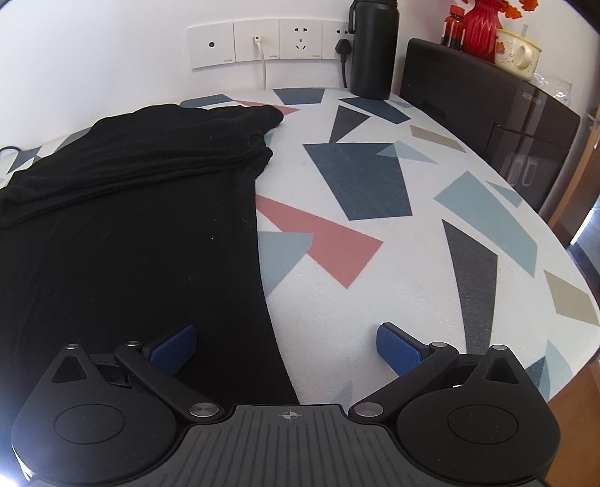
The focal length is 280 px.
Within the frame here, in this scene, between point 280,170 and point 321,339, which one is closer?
point 321,339

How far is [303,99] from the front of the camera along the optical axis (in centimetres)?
44.0

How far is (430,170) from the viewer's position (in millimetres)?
284

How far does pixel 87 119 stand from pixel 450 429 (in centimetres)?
70.6

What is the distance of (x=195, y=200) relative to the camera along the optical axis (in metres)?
0.235

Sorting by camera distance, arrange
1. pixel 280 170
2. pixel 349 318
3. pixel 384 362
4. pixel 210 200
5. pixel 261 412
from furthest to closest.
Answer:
1. pixel 280 170
2. pixel 210 200
3. pixel 349 318
4. pixel 384 362
5. pixel 261 412

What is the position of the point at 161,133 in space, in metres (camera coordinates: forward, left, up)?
(0.324, 0.166, 0.170)

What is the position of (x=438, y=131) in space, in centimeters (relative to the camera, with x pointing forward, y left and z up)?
(37.2, -24.8, 20.9)

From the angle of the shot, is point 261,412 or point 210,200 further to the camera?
point 210,200

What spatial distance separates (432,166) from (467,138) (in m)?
0.168

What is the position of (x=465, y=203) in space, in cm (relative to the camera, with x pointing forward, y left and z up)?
(24.4, -18.7, 5.9)

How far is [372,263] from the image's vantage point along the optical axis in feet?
0.630

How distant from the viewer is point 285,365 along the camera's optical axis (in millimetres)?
146

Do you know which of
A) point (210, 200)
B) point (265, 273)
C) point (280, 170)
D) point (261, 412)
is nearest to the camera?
point (261, 412)

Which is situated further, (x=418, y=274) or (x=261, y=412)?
(x=418, y=274)

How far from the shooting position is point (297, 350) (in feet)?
0.496

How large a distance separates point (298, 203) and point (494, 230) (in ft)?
0.638

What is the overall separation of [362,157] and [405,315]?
0.200 m

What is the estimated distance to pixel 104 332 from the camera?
0.154m

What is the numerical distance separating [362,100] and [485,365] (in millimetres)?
512

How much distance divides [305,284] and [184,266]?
85 millimetres

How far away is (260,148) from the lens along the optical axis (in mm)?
262

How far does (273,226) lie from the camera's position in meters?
0.218
